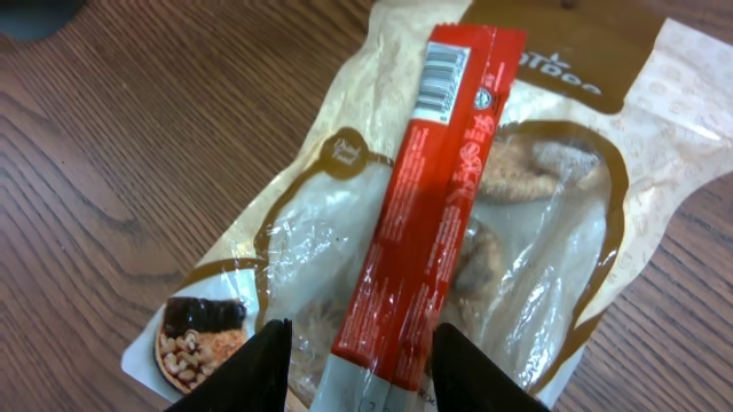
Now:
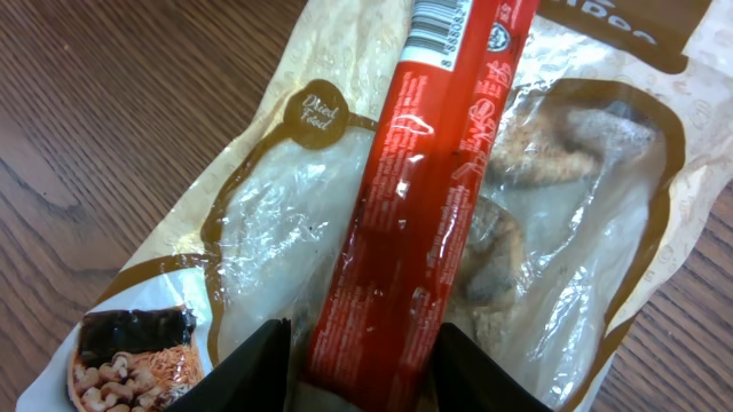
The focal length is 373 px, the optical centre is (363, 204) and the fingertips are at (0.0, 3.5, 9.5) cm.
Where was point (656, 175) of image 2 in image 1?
[607, 193]
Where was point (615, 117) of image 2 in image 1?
[566, 146]
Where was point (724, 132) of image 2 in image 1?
[662, 159]
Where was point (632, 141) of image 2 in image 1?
[579, 164]
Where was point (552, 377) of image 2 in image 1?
[527, 358]
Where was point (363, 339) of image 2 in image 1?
[379, 321]
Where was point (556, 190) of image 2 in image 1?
[527, 205]
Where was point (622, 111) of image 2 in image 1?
[571, 142]
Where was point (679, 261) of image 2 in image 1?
[639, 267]
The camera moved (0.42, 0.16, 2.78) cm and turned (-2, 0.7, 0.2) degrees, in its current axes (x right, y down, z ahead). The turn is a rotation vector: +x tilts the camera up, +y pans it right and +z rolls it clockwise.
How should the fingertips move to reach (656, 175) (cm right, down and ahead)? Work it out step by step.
Same point in image 1: (607, 193)
Lens distortion: small
Without the rotation = (607, 193) rotated by (2, -0.7, -0.2) degrees = (601, 179)
Disparity in x = 601 − 656 = -55 px
Pixels from centre = 601 − 363 = 238 px
Depth = (focal length × move right − pixels from centre × move ahead) ÷ disparity = (373 × 0.42 − 238 × 2.78) ÷ (-55) = (156.66 − 661.64) ÷ (-55) = -504.98 ÷ (-55) = 9.2 cm
Right of the camera = (x − centre x) × depth ÷ focal length = (656 − 363) × 9.2 ÷ 373 = 7.2 cm
Down from the camera = (y − centre y) × depth ÷ focal length = (175 − 204) × 9.2 ÷ 373 = -0.7 cm
Offset = (right, down, depth) − fingertips = (7.2, -0.7, 9.2) − (0.0, 3.5, 9.5) = (7.2, -4.2, -0.3) cm
If I closed now, would that point be between the fingertips? no
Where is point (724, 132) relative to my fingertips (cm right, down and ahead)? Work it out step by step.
Same point in image 1: (662, 159)
Lens distortion: small
Without the rotation = (662, 159) rotated by (2, -0.7, -0.2) degrees = (656, 145)
Disparity in x = 656 − 724 = -68 px
Pixels from centre = 656 − 363 = 293 px
Depth = (focal length × move right − pixels from centre × move ahead) ÷ disparity = (373 × 0.42 − 293 × 2.78) ÷ (-68) = (156.66 − 814.54) ÷ (-68) = -657.88 ÷ (-68) = 9.7 cm
Right of the camera = (x − centre x) × depth ÷ focal length = (724 − 363) × 9.7 ÷ 373 = 9.4 cm
Down from the camera = (y − centre y) × depth ÷ focal length = (132 − 204) × 9.7 ÷ 373 = -1.9 cm
Offset = (right, down, depth) − fingertips = (9.4, -1.9, 9.7) − (0.0, 3.5, 9.5) = (9.4, -5.4, 0.2) cm
If I closed now, would that point be between the fingertips? no
